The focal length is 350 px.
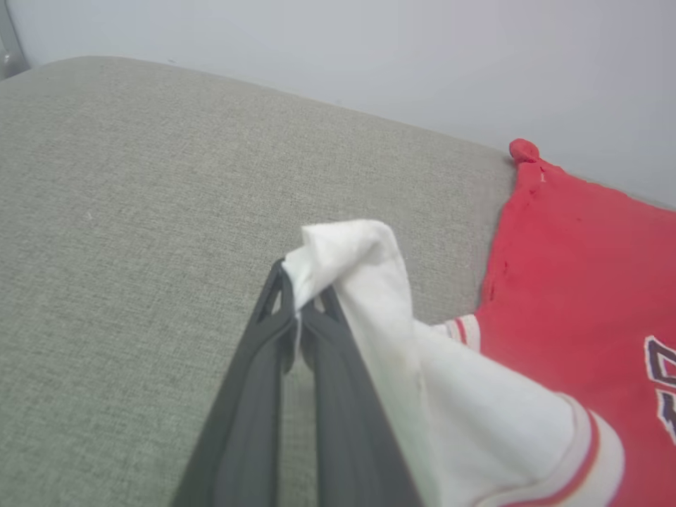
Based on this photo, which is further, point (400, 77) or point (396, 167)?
point (400, 77)

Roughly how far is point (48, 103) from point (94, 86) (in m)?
0.048

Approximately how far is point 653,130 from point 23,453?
755mm

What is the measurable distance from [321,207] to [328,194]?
17 millimetres

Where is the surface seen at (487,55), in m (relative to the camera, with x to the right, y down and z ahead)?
(0.207, -0.274, 0.477)

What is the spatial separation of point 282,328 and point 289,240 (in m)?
0.130

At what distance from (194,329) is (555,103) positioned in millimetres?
583

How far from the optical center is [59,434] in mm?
116

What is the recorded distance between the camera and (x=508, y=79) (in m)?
0.495

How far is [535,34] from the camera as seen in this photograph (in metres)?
0.453

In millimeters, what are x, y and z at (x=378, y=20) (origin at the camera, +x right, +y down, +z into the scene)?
(55, -319, 460)

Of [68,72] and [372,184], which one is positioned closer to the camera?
[372,184]

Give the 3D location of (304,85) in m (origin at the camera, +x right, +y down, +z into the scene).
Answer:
(-0.053, -0.266, 0.532)

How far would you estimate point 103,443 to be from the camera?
11.7 centimetres

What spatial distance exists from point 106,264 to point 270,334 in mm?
136

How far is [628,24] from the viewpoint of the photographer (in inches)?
17.03

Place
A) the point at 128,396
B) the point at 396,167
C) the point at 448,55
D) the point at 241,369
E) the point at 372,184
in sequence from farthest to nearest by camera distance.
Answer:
the point at 448,55
the point at 396,167
the point at 372,184
the point at 128,396
the point at 241,369

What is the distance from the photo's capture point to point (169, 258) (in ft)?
0.572

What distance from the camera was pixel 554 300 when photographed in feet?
0.702

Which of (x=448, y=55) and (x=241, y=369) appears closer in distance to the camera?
(x=241, y=369)

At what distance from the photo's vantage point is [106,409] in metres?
0.124

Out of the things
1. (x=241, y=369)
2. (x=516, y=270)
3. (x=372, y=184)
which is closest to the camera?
(x=241, y=369)

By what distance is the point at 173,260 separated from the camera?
6.86 inches
